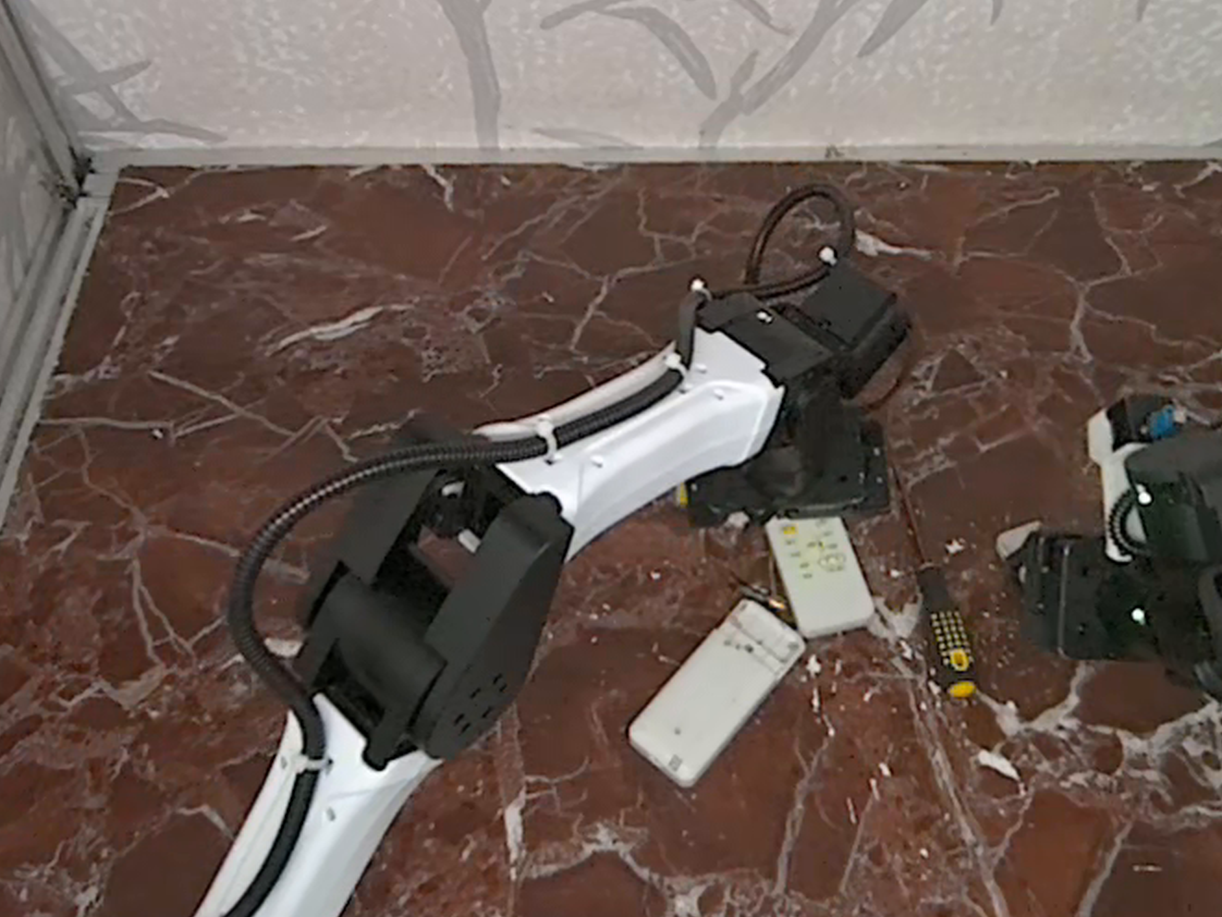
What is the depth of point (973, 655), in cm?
92.2
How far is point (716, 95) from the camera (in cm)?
124.5
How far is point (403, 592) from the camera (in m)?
0.603
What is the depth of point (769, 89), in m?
1.241
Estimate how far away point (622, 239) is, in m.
1.195
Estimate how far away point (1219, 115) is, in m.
1.272
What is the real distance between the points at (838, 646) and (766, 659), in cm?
5.5
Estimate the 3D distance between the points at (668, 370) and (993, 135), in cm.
70.6
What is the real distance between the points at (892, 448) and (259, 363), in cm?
51.3
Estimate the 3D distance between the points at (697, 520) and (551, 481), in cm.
33.9
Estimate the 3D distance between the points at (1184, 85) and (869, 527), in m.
0.538
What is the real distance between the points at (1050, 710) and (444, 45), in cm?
73.0
